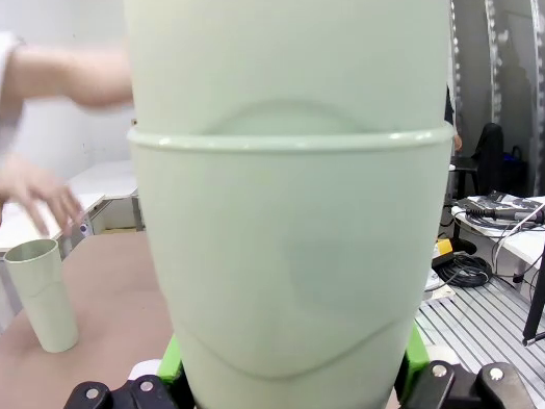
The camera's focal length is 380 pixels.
How far away from the viewer does pixel (55, 118) sit? Answer: Around 2.47 m.
please estimate depth for pixel (470, 122) Answer: Around 3.51 m.
Answer this for the image: pixel (496, 53) closer to the camera than pixel (6, 380)? (yes/no) Answer: No.
